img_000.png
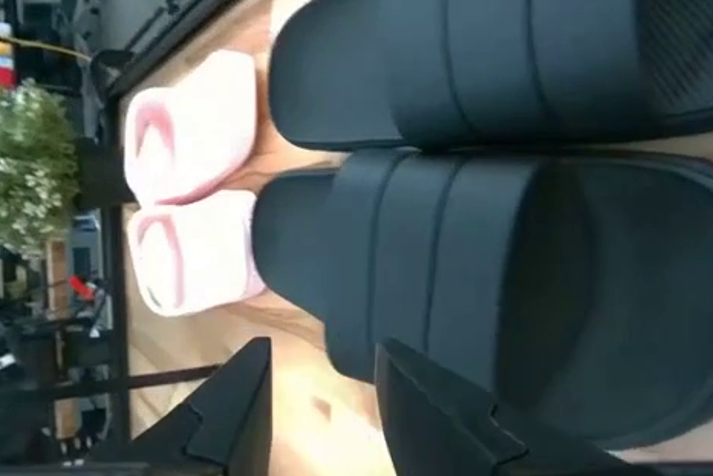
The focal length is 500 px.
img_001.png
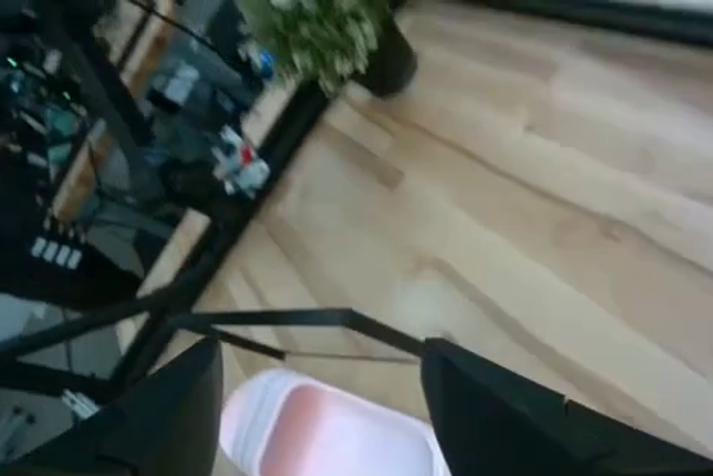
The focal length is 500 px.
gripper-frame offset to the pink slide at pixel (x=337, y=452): 1.1 inches to the right, 8.9 inches down, 9.2 inches forward
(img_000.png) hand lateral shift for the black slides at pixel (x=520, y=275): 2.3 inches to the right
